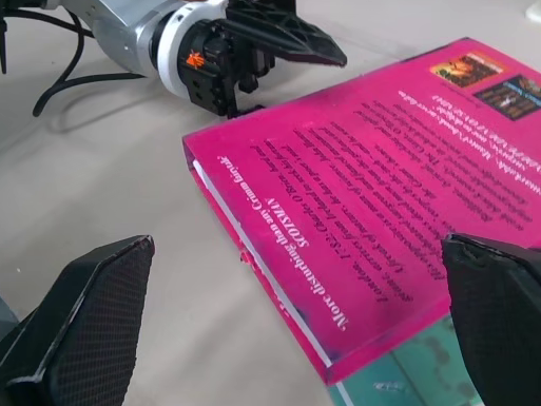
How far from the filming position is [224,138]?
9.83 inches

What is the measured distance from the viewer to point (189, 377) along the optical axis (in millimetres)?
212

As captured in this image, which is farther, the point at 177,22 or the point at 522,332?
the point at 177,22

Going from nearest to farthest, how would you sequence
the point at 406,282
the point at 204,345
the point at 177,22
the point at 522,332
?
the point at 522,332
the point at 406,282
the point at 204,345
the point at 177,22

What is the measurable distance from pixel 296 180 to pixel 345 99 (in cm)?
8.3

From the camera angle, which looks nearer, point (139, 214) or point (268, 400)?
point (268, 400)

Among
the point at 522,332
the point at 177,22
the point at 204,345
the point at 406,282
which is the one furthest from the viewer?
the point at 177,22

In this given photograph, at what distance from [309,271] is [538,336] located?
122mm

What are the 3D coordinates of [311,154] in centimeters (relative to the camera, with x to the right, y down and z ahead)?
(2.3, -2.8, 23.8)

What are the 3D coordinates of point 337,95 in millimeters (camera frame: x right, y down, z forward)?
(45, -72, 278)

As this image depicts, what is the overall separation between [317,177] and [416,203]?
0.169 ft

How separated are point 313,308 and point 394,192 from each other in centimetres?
8.0

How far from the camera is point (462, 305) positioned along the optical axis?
9.0 centimetres

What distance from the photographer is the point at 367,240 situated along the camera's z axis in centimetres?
19.6

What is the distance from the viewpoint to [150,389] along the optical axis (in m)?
0.208

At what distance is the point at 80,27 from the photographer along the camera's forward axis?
345 mm

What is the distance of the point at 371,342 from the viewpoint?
0.164 m

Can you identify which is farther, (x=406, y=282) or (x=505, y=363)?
(x=406, y=282)

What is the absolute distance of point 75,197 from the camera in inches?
11.56

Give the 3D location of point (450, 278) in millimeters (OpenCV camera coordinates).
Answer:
(41, 17, 96)

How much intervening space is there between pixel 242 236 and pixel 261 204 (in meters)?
0.021

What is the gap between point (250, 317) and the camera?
23.2 centimetres

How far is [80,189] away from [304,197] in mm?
177
